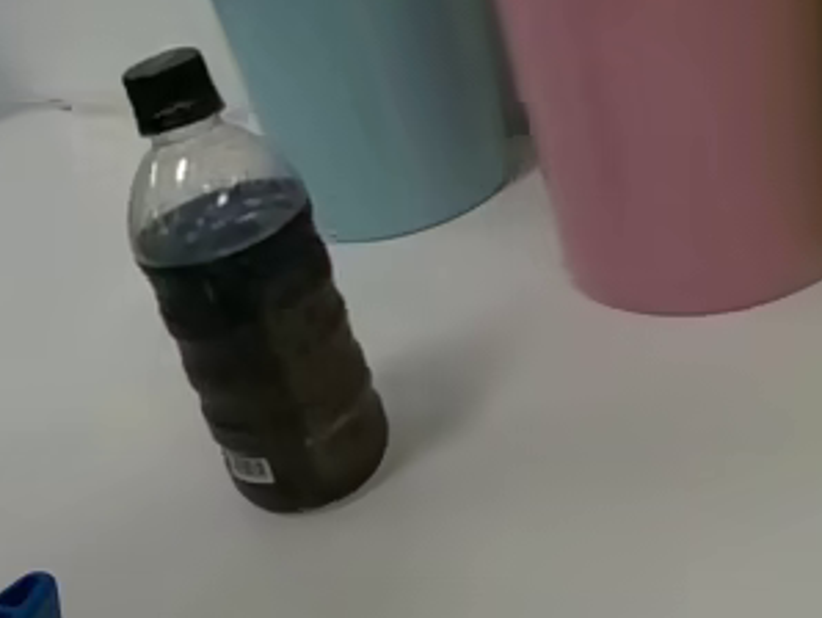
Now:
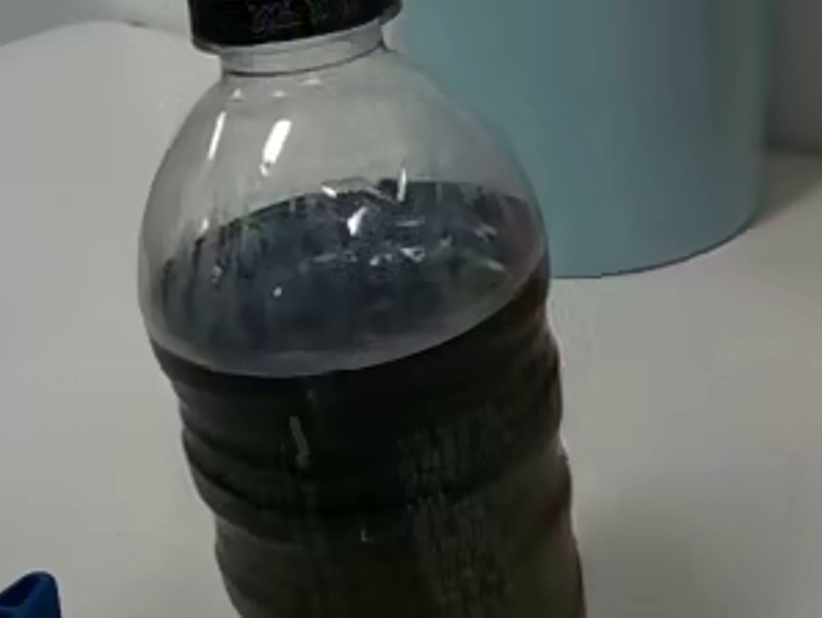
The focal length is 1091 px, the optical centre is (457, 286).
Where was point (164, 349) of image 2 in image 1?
[145, 265]
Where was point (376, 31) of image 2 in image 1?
[216, 117]
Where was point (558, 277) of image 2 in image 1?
[381, 238]
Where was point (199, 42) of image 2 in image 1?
[142, 134]
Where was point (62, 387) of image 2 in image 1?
[71, 357]
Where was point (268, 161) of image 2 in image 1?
[179, 180]
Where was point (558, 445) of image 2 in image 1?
[332, 286]
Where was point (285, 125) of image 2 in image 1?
[183, 163]
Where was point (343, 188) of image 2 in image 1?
[213, 188]
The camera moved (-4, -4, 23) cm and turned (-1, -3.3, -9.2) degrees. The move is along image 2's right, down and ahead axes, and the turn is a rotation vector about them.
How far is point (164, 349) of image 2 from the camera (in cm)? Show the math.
In image 1: (145, 265)
Lens distortion: small
Without the rotation = (145, 265) rotated by (1, 3.3, 9.2) degrees = (220, 202)
Disparity in y = 202 - 349 = -147 px
Pixels from centre = 202 - 286 = -84 px
Depth = (focal length * move down - pixels from centre * move ahead) / disparity = (1091 * (-4) - (-84) * 23) / (-147) = (-4364 - (-1932)) / (-147) = -2432 / (-147) = 16.5 cm
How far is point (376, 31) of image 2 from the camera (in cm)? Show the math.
In image 1: (216, 117)
Lens distortion: small
Without the rotation = (216, 117) rotated by (1, 3.3, 9.2) degrees = (312, 68)
Disparity in x = 312 - 376 = -64 px
Pixels from centre = 312 - 457 = -145 px
Depth = (focal length * move right - pixels from centre * move ahead) / disparity = (1091 * (-4) - (-145) * 23) / (-64) = (-4364 - (-3335)) / (-64) = -1029 / (-64) = 16.1 cm
